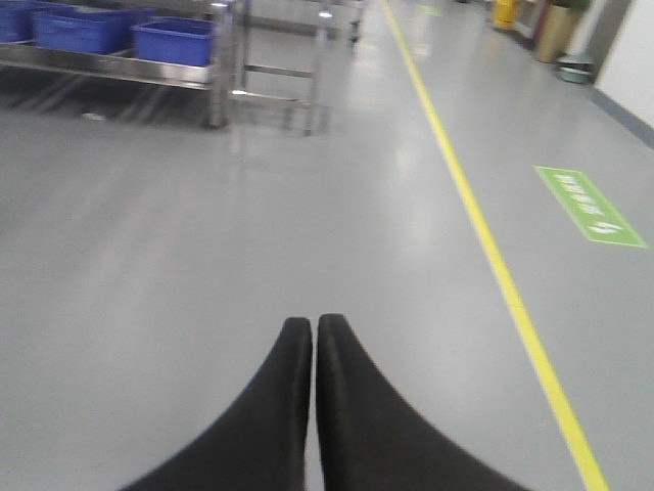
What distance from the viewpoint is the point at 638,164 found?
306.8 cm

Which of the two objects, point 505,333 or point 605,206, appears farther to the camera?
point 605,206

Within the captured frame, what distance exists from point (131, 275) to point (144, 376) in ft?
1.411

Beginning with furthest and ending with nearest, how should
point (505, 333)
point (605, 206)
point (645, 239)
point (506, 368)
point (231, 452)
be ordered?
point (605, 206)
point (645, 239)
point (505, 333)
point (506, 368)
point (231, 452)

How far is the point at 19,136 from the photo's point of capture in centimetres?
239.0

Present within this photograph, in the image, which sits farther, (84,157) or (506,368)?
(84,157)

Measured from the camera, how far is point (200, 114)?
9.488 feet

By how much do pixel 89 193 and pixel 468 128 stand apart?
227.8 cm

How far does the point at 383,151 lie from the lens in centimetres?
274.4

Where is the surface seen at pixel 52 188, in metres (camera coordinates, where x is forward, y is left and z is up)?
(2.033, 1.049, 0.136)

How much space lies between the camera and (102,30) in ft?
7.966

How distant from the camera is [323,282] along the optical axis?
5.628ft

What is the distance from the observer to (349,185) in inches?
92.85

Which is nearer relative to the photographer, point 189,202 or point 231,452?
point 231,452

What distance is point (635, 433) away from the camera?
134.2 centimetres

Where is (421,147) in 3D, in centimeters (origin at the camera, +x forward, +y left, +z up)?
(285.3, -60.0, 42.4)

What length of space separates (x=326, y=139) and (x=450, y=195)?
2.544 feet

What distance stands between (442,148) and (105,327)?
208.1cm

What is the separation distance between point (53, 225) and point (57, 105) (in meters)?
1.201

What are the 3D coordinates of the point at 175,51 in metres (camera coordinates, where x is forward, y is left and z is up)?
(2.410, 0.664, 0.812)

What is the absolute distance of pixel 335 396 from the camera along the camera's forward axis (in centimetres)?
8.3

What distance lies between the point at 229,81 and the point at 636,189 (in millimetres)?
2251

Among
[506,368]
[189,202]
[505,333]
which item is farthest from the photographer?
[189,202]
